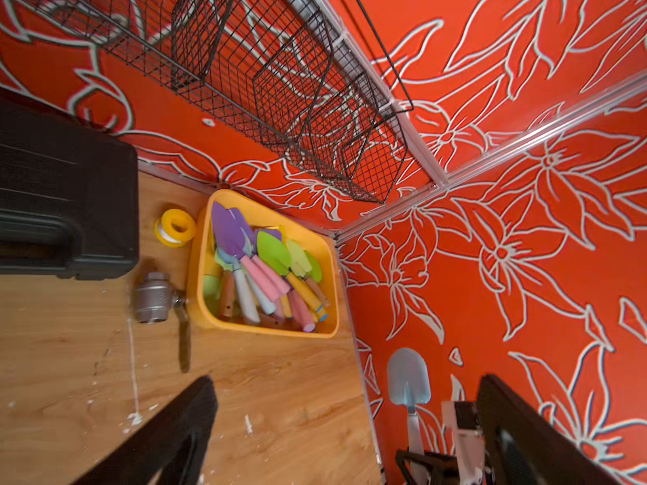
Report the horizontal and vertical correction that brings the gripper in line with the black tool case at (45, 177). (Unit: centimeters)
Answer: Needs 35 centimetres left and 0 centimetres up to point at the black tool case.
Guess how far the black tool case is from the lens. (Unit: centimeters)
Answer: 32 centimetres.
